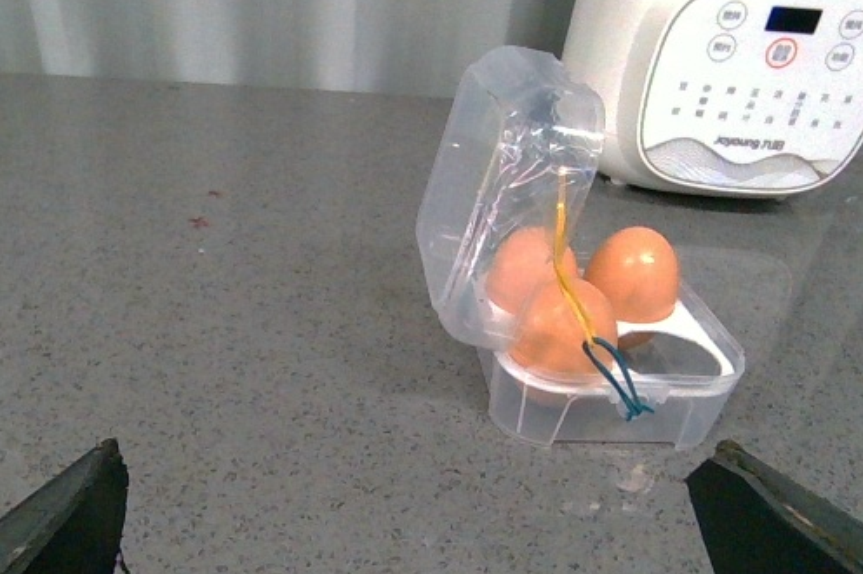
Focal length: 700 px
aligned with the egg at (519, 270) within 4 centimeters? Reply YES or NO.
NO
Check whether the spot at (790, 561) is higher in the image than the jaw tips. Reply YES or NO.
NO
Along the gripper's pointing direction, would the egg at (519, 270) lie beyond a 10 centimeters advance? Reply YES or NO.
YES
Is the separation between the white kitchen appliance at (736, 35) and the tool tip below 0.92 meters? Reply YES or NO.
YES
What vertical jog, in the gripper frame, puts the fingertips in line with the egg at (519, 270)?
down by 3.5 centimeters
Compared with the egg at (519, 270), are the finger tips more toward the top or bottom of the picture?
bottom
